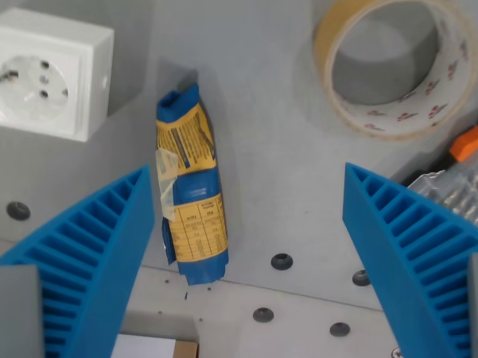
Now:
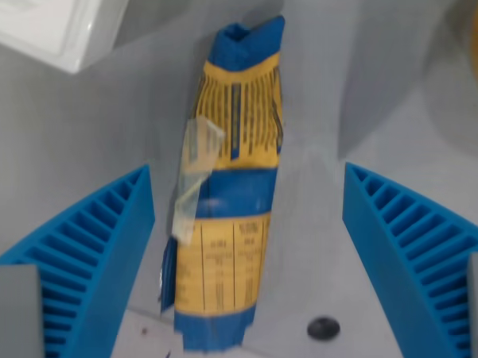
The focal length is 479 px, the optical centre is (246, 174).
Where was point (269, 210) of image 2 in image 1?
[218, 192]
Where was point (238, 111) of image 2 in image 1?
[180, 141]
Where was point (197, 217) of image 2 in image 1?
[175, 204]
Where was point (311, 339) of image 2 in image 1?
[276, 269]
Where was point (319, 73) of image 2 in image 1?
[230, 105]
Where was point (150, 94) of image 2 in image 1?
[135, 136]
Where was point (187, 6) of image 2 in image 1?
[143, 84]
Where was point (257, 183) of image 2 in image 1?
[206, 178]
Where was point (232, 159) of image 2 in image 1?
[187, 167]
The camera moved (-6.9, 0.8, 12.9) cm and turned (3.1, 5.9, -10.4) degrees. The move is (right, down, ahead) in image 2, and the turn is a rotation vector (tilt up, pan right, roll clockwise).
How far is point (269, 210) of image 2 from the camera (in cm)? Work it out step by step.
In image 1: (218, 192)
Lens distortion: small
With the camera's turn undone = (218, 192) rotated by (-3.1, -5.9, 10.4) degrees = (163, 208)
Shift in x = 163 - 269 = -106 px
Pixels from centre = 163 - 246 = -83 px
Depth = (focal length × move right - pixels from centre × move ahead) / shift = (479 × (-6.9) - (-83) × 12.9) / (-106) = (-3305.1 - (-1070.7)) / (-106) = -2234.4 / (-106) = 21.1 cm
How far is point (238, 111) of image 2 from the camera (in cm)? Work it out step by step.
In image 1: (180, 141)
Lens distortion: small
With the camera's turn undone = (180, 141) rotated by (-3.1, -5.9, 10.4) degrees = (134, 150)
Shift in x = 134 - 238 = -104 px
Pixels from centre = 134 - 246 = -112 px
Depth = (focal length × move right - pixels from centre × move ahead) / shift = (479 × (-6.9) - (-112) × 12.9) / (-104) = (-3305.1 - (-1444.8)) / (-104) = -1860.3 / (-104) = 17.9 cm
